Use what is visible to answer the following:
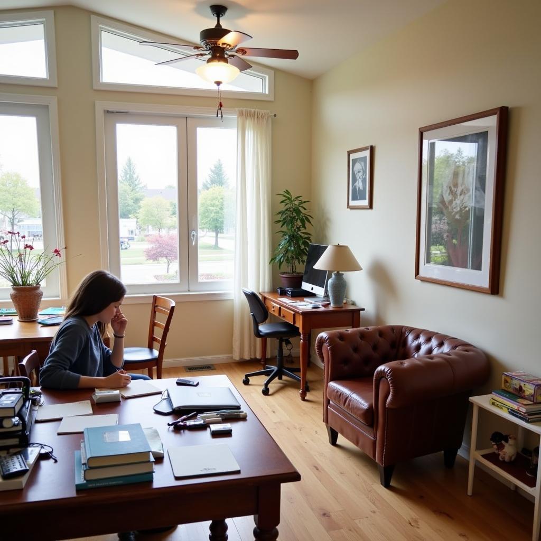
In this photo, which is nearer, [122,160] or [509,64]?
[509,64]

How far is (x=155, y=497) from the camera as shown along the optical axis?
4.34 feet

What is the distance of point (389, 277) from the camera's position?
12.5 feet

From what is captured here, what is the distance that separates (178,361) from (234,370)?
0.57 meters

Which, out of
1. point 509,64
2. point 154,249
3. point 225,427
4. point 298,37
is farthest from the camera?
point 154,249

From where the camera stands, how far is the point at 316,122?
4988 mm

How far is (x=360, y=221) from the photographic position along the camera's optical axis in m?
4.20

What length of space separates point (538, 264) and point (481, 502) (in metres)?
1.29

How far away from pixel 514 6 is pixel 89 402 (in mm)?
2871

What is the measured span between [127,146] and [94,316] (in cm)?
280

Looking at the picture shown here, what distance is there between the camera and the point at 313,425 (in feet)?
11.7

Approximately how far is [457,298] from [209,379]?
1714mm

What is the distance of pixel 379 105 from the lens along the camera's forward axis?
12.7 ft

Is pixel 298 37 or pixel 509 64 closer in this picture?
pixel 509 64

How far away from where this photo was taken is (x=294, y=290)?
4539mm

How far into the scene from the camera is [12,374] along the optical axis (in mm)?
4141

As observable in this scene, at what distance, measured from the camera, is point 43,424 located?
171cm

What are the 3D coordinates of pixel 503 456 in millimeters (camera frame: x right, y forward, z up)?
(1223, 2553, -976)

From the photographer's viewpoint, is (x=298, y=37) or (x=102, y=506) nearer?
(x=102, y=506)

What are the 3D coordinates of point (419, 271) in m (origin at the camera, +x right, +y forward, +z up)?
(1.04, 3.40, -0.01)

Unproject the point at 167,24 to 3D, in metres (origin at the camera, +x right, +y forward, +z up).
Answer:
(-0.90, 4.27, 2.15)

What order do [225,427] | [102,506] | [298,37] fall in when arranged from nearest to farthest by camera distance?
1. [102,506]
2. [225,427]
3. [298,37]

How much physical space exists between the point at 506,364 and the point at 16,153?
424 cm
